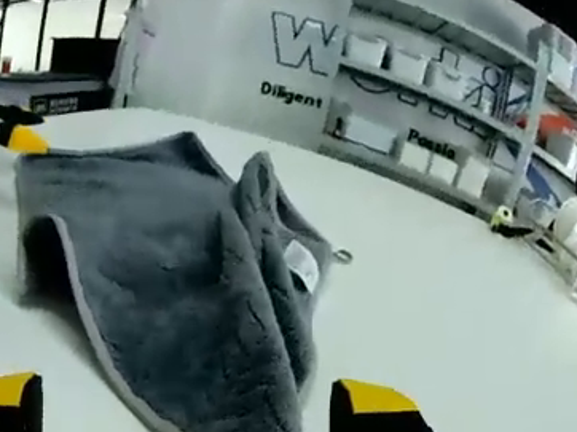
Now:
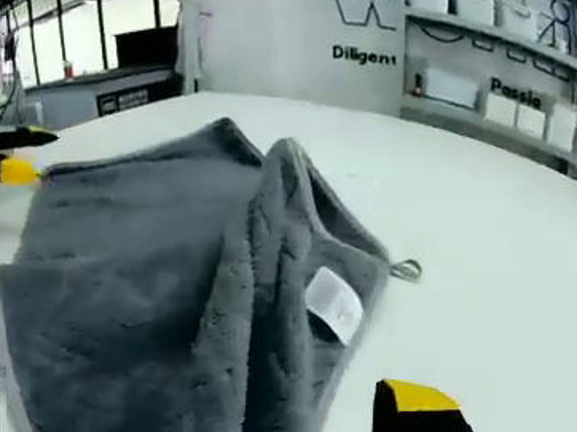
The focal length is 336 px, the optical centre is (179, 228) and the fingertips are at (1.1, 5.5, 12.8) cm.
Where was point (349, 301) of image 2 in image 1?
[312, 265]
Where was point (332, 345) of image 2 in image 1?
[303, 292]
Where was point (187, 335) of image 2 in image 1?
[212, 276]
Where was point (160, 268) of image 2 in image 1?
[176, 232]
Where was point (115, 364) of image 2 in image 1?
[161, 297]
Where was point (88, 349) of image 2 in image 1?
[134, 286]
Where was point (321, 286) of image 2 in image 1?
[293, 252]
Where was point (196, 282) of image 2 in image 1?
[205, 245]
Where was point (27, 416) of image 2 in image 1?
[101, 336]
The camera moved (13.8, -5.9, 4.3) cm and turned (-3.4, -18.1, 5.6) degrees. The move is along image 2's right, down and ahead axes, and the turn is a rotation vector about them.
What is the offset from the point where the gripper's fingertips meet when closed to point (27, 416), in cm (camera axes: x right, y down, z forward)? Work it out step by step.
Match in image 1: (101, 336)
Lens distortion: too large to triangulate
Depth ≈ 17.6 cm
Right of the camera ≈ -9.8 cm
Down from the camera ≈ 12.2 cm
From the fingertips = (right, down, depth) − fingertips = (-9.8, 12.2, 17.6) − (1.1, 5.5, 12.8) = (-10.9, 6.7, 4.8) cm
Between the fingers? no
